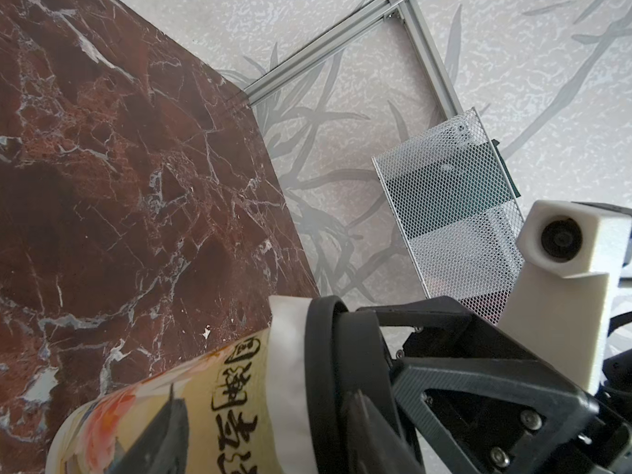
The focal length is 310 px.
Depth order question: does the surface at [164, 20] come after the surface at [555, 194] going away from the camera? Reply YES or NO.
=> NO
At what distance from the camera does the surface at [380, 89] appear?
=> About 71.4 cm.
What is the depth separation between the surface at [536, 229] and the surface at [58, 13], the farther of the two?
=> Roughly 7.4 cm farther from the camera.
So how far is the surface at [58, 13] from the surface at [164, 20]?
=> Around 22.5 cm, point to point.
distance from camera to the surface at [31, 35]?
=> 22.6 cm.
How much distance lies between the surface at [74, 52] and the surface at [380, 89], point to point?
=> Estimated: 59.4 cm.
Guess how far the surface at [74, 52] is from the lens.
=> About 26.3 cm from the camera.
